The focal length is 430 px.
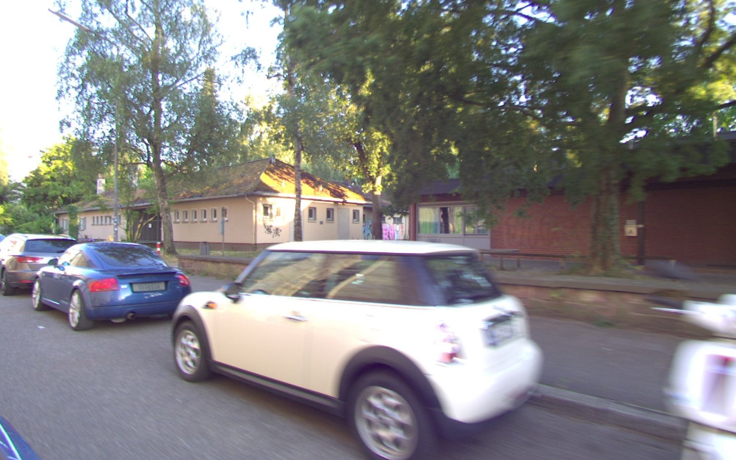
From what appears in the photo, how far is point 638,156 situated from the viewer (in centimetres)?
732

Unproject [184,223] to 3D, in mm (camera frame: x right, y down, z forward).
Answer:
(-12696, -432, 28927)

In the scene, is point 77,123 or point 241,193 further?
point 241,193

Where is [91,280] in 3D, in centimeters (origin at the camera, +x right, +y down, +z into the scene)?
(-412, 73, 620)

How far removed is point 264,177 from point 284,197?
2.64 m

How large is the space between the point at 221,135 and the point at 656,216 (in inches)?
680

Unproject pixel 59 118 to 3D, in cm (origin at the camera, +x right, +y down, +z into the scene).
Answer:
(-1249, -439, 1659)

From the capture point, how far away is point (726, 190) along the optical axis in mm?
15883

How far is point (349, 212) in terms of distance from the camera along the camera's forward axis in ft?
96.0

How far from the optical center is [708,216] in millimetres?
16238

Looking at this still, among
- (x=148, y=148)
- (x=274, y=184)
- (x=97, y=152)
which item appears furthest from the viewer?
(x=274, y=184)

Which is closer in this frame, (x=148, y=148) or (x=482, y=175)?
(x=482, y=175)

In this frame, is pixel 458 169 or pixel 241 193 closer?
pixel 458 169

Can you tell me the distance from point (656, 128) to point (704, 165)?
54.5 inches

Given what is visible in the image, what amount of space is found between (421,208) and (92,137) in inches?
634

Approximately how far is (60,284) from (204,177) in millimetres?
11899

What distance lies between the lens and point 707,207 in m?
16.2

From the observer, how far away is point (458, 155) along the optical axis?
13.4 meters

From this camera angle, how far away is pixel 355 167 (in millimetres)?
26600

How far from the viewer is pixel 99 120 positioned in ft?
56.5

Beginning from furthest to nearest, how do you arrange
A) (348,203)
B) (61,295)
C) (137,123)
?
(348,203), (137,123), (61,295)

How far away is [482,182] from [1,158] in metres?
64.1

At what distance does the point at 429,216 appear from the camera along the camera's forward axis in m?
23.9
